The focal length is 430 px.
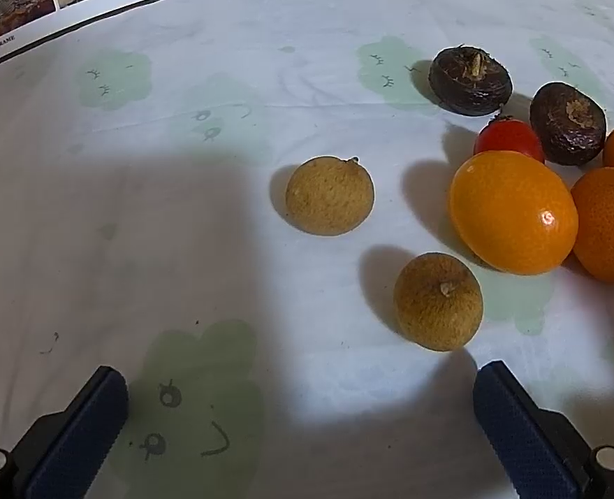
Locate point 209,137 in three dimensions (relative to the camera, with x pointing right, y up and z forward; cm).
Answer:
(-4.1, 4.8, 17.5)

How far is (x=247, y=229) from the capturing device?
14.6 cm

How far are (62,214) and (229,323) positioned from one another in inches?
3.42

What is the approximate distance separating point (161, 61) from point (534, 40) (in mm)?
241

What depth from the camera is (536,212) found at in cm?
11.3

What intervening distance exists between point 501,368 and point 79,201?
0.527 feet

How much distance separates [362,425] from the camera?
108mm

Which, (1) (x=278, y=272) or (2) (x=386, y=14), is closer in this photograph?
(1) (x=278, y=272)

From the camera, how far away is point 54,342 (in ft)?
0.393

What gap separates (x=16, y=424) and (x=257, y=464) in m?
0.077

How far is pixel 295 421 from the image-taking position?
0.108 m

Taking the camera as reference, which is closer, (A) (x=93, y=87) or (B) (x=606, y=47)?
(A) (x=93, y=87)

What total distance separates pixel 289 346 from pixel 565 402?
87mm

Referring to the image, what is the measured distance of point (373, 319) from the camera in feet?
0.413

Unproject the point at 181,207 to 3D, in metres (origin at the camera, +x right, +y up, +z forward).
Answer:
(-0.046, 0.015, 0.152)

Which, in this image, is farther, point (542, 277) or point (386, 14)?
point (386, 14)

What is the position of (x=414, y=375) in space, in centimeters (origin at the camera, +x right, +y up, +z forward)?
(3.1, -3.6, 11.6)

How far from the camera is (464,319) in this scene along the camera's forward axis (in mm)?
105

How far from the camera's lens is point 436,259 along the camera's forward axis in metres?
0.113

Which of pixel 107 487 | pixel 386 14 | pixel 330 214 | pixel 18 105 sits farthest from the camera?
pixel 386 14

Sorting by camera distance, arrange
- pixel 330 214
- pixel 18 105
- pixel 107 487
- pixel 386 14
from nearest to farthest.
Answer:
pixel 107 487 < pixel 330 214 < pixel 18 105 < pixel 386 14

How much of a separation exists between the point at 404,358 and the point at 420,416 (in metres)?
0.018

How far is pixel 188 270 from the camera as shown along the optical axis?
136 millimetres
